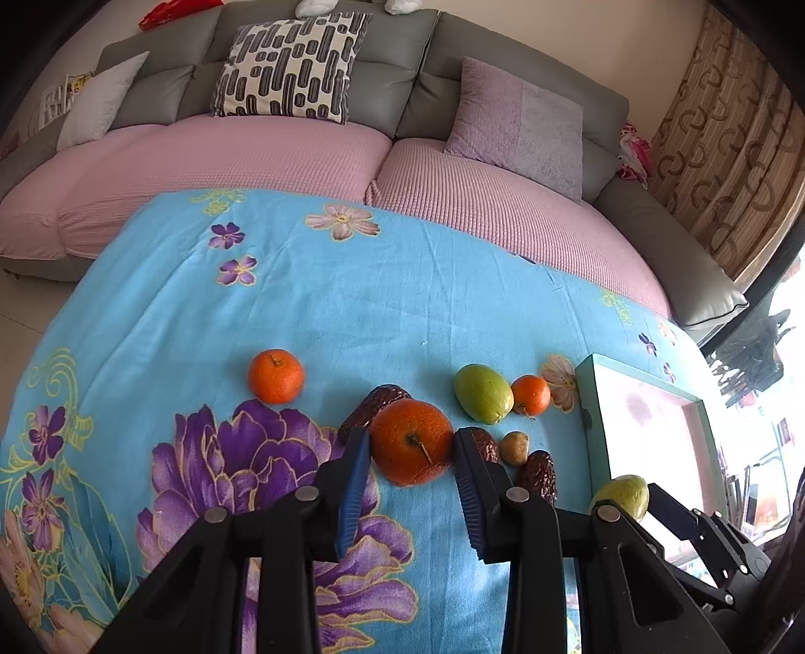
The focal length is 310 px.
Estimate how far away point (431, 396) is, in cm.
24.2
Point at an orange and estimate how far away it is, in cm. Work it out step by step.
Location: (412, 434)
Edges: (408, 398), (415, 484)
Size in the image = √((415 - 408)² + (484 - 398)²) = 86 px
Real size ≈ 3.7 cm
Distance = focal length · real size / size in the image = 310 · 3.7 / 86 = 13.3 cm
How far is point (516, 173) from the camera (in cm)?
66.1
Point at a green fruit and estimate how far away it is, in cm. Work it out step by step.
Location: (482, 389)
Edges: (460, 370), (505, 415)
Size in the image = √((505 - 460)² + (415 - 370)²) = 64 px
Real size ≈ 5.0 cm
Distance = focal length · real size / size in the image = 310 · 5.0 / 64 = 24.2 cm
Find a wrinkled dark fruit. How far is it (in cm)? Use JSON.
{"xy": [538, 475], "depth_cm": 19.5}
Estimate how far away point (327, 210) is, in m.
0.344
